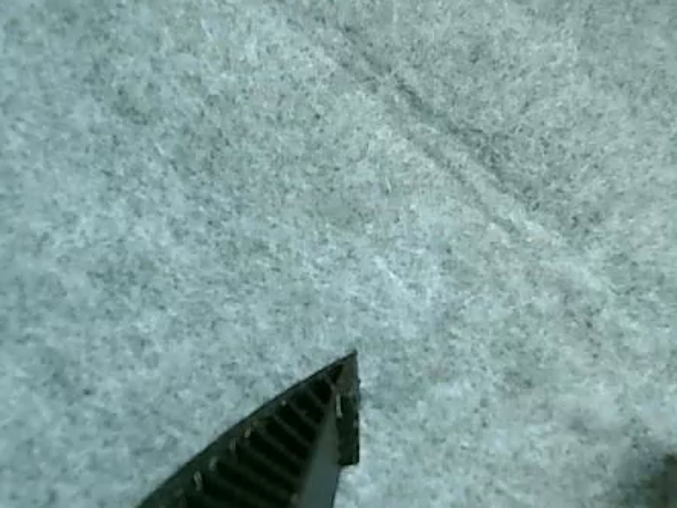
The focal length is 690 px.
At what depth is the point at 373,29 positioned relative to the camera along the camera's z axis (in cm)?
13.5

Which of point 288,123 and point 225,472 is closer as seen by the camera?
point 225,472

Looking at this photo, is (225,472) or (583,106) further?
(583,106)

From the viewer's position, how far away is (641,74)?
13.1 cm

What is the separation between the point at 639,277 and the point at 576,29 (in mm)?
50

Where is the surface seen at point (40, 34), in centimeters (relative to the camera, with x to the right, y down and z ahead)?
(-5.3, -3.9, 13.0)

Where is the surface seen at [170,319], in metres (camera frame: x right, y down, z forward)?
(-0.028, 0.011, 0.119)

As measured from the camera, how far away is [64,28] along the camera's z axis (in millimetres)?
131

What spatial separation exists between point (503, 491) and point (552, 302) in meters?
0.034

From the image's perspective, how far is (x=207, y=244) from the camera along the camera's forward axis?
0.123 metres

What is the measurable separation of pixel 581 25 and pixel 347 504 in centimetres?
9.9

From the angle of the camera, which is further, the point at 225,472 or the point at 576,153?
the point at 576,153

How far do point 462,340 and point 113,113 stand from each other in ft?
0.242

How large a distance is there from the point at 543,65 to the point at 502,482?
7.8cm

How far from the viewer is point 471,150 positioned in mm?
128

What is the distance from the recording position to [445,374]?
117 mm

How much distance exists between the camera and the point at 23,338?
11.9cm

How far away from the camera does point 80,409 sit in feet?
0.379

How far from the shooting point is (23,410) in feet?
0.381

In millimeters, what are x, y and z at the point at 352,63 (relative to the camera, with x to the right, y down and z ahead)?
(3, -36, 133)

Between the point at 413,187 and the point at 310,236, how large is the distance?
0.021 metres
